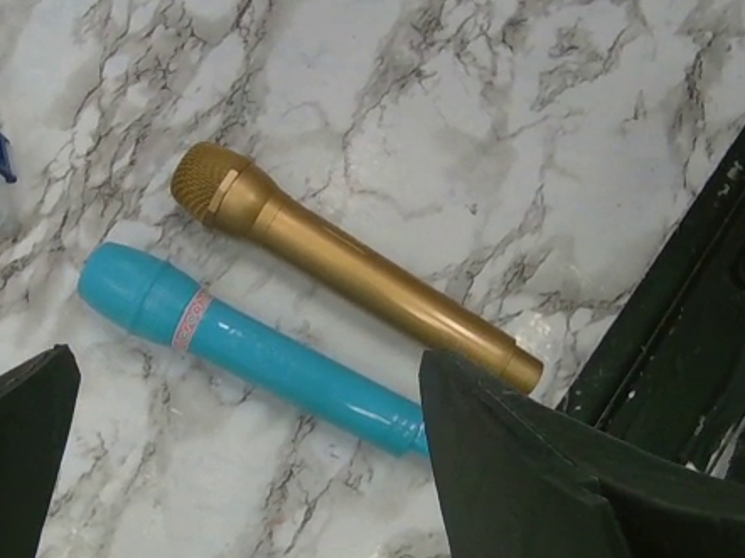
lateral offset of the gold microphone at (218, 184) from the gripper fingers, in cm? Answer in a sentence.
Seen from the wrist camera, the gold microphone is offset from the fingertips by 2.8cm left.
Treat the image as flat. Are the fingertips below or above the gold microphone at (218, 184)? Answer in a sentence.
In the image, the fingertips are below the gold microphone at (218, 184).
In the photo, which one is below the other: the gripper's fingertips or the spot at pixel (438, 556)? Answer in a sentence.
In the photo, the spot at pixel (438, 556) is below the gripper's fingertips.
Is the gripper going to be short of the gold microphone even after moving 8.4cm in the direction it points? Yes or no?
yes
